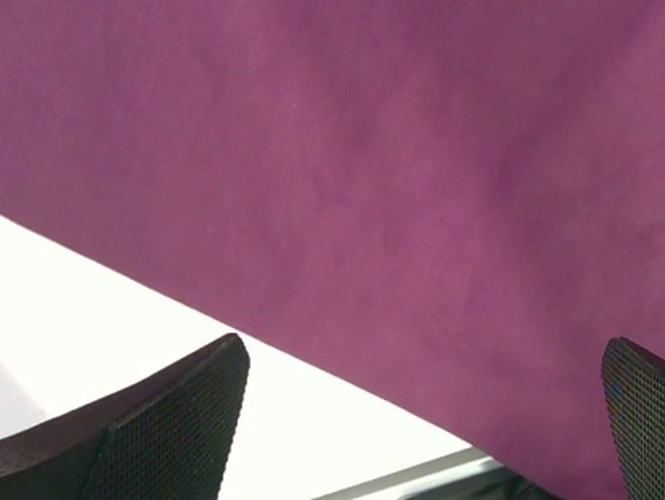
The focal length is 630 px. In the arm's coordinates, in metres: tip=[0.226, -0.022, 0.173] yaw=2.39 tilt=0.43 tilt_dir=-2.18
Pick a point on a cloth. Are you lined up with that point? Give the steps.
Cloth: at (447, 131)
Where the gripper would land: (449, 156)
Offset right in the image: about -0.002 m
Offset up in the image: about 0.012 m
Image right, in the arm's axes = (cos(yaw), sin(yaw)) = (cos(2.39), sin(2.39)) = (-0.731, 0.683)
Image up, in the arm's axes = (-sin(yaw), cos(yaw)) = (-0.683, -0.731)
Move = offset right * image right + offset up * image up = -0.002 * (-0.731, 0.683) + 0.012 * (-0.683, -0.731) = (-0.007, -0.010) m
Goal = tip + move = (0.226, -0.022) + (-0.007, -0.010) = (0.219, -0.032) m
Length of the move = sqrt((-0.007)^2 + (-0.010)^2) = 0.012 m
Lined up (within 0.02 m)? 0.012 < 0.02, so yes
